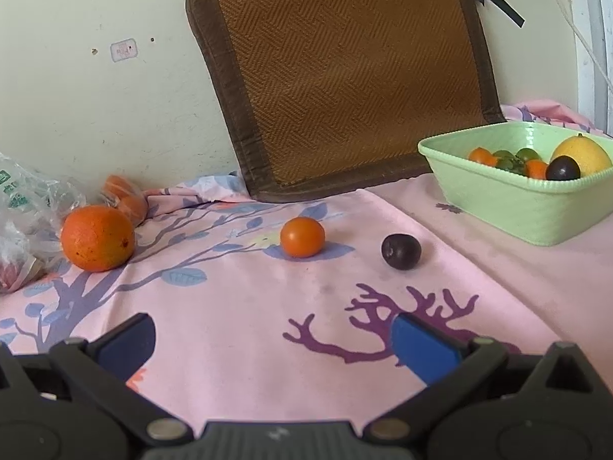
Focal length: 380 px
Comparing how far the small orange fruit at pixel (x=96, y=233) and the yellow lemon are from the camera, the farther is the small orange fruit.
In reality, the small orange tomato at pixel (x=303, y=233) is 0.03 m wide.
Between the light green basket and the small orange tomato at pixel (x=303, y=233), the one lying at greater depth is the small orange tomato.
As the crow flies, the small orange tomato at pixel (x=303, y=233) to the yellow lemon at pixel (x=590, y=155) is 0.24 m.
